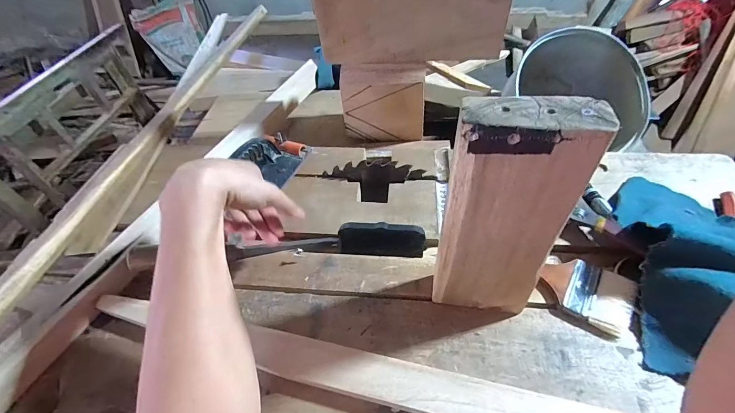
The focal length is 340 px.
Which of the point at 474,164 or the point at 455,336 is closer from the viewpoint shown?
the point at 474,164

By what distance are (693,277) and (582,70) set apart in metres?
0.489

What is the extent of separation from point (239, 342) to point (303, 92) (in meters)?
0.548

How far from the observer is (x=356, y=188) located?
1.741 ft

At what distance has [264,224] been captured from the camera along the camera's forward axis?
404 mm

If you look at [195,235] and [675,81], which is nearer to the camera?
[195,235]

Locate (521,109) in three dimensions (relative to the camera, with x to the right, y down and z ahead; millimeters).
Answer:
(105, -66, 233)

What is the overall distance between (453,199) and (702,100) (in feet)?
7.591

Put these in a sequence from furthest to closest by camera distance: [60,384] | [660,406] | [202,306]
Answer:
[60,384], [660,406], [202,306]

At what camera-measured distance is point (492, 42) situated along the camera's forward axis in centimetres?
50.4

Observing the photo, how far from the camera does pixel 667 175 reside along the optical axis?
1.668ft

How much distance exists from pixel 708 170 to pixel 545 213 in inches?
17.08

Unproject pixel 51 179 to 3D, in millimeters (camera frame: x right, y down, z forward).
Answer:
(-1100, -93, 1192)

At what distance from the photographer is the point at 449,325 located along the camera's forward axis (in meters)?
0.381

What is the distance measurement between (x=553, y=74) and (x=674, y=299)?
53.8 cm

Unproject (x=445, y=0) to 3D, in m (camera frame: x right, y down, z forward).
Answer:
(0.108, -0.288, 0.477)

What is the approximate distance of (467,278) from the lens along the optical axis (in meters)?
0.352

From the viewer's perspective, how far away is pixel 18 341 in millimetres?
356

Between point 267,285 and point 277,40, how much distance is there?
3.479 feet

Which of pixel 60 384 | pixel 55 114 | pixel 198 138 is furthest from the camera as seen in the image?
pixel 55 114

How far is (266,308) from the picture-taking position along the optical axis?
402 millimetres

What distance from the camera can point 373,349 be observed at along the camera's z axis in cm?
36.3

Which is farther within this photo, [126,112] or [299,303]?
[126,112]
